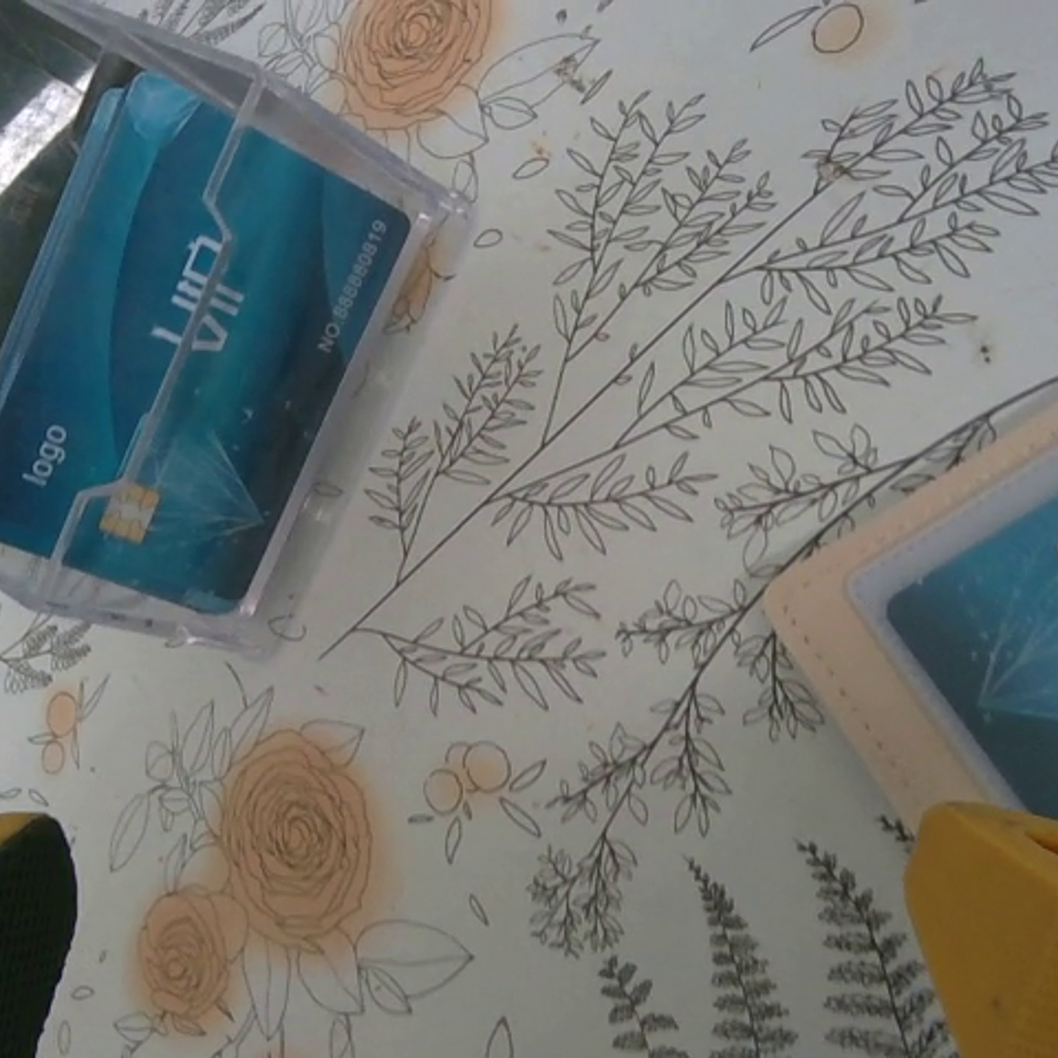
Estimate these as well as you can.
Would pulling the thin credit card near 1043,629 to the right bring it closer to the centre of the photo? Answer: no
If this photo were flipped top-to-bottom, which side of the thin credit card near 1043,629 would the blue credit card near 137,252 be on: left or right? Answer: left
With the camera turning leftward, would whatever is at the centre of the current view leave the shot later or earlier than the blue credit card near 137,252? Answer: earlier
